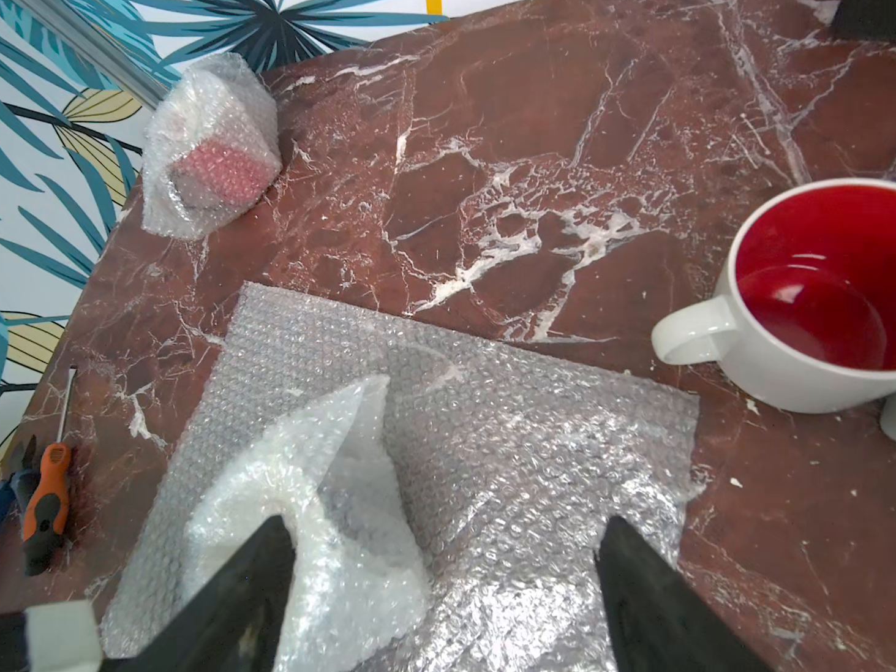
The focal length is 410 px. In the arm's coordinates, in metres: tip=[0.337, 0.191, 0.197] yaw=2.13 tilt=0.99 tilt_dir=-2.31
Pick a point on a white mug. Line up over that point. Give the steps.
White mug: pixel (862, 298)
Spot straight below the gripper: (557, 532)
Offset right in the image ≈ 0.177 m
Offset up in the image ≈ 0.107 m
Image right, in the arm's axes = (cos(yaw), sin(yaw)) = (cos(2.13), sin(2.13)) = (-0.531, 0.848)
Image up, in the arm's axes = (-sin(yaw), cos(yaw)) = (-0.848, -0.531)
Move = offset right × image right + offset up × image up = 0.177 × (-0.531, 0.848) + 0.107 × (-0.848, -0.531) = (-0.185, 0.093) m
New position = tip + move = (0.337, 0.191) + (-0.185, 0.093) = (0.152, 0.284) m
Length of the move = √((-0.185)² + 0.093²) = 0.207 m
Lined up to begin with (within 0.02 m)? 0.207 ≥ 0.02, so no
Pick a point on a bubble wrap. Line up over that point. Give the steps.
Bubble wrap: pixel (212, 149)
Spot straight below the gripper: (557, 532)
Offset right in the image ≈ -0.284 m
Offset up in the image ≈ 0.310 m
Image right, in the arm's axes = (cos(yaw), sin(yaw)) = (cos(2.13), sin(2.13)) = (-0.531, 0.848)
Image up, in the arm's axes = (-sin(yaw), cos(yaw)) = (-0.848, -0.531)
Move = offset right × image right + offset up × image up = -0.284 × (-0.531, 0.848) + 0.310 × (-0.848, -0.531) = (-0.112, -0.405) m
New position = tip + move = (0.337, 0.191) + (-0.112, -0.405) = (0.225, -0.214) m
Length of the move = √((-0.112)² + (-0.405)²) = 0.420 m
Lined up to begin with (within 0.02 m)? 0.420 ≥ 0.02, so no
